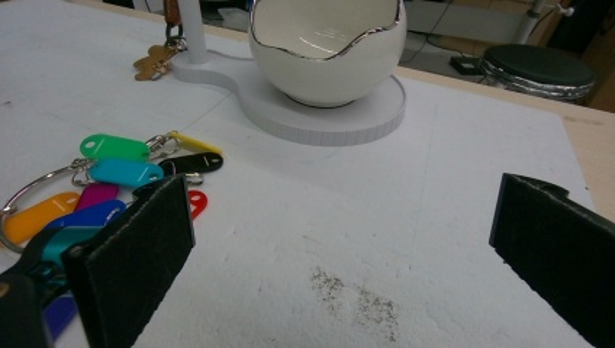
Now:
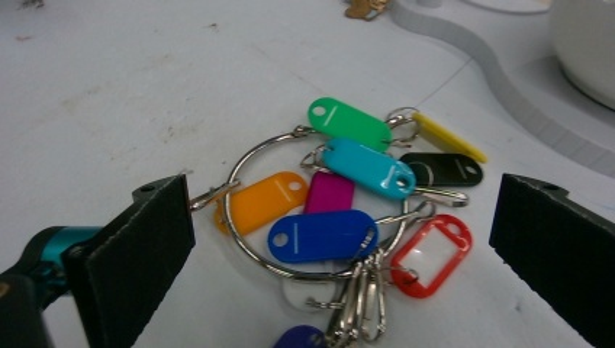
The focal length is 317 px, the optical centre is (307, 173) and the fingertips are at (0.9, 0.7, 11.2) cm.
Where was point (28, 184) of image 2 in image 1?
out of view
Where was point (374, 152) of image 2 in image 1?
[133, 162]
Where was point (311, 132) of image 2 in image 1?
[87, 162]
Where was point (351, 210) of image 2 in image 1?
[108, 201]
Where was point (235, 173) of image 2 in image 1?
[11, 203]
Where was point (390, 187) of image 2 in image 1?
[142, 181]
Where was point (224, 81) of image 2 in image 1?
[13, 143]
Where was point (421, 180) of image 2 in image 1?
[167, 173]
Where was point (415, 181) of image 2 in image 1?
[163, 174]
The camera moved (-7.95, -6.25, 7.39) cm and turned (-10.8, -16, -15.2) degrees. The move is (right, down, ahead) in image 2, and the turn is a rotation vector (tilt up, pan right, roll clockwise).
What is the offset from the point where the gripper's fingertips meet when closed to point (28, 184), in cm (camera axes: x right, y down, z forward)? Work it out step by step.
In image 1: out of view, so can't triangulate
Depth by eye ≈ 15.8 cm
Right of the camera ≈ -14.1 cm
Down from the camera ≈ 0.6 cm
From the fingertips = (right, down, depth) - fingertips = (-14.1, 0.6, 15.8) - (0.9, 0.7, 11.2) = (-15.0, -0.1, 4.6) cm
Would the fingertips close on that exact spot? no
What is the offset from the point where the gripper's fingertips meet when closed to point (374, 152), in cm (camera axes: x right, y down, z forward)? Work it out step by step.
In image 1: (133, 162)
Lens distortion: small
Corrected for the turn = (133, 162) rotated by (10.8, 16, 15.2) degrees = (246, 74)
Parallax in x = 246 - 374 = -128 px
Pixels from centre = 246 - 307 = -61 px
Depth = (focal length × move right - pixels from centre × move ahead) / parallax = (317 × (-7.95) - (-61) × 7.39) / (-128) = (-2520.15 - (-450.79)) / (-128) = -2069.36 / (-128) = 16.2 cm
Right of the camera = (x - centre x) × depth / focal length = (374 - 307) × 16.2 / 317 = 3.4 cm
Down from the camera = (y - centre y) × depth / focal length = (152 - 173) × 16.2 / 317 = -1.1 cm
From the fingertips = (right, down, depth) - fingertips = (3.4, -1.1, 16.2) - (0.9, 0.7, 11.2) = (2.5, -1.8, 5.0) cm
Would the fingertips close on that exact spot? no
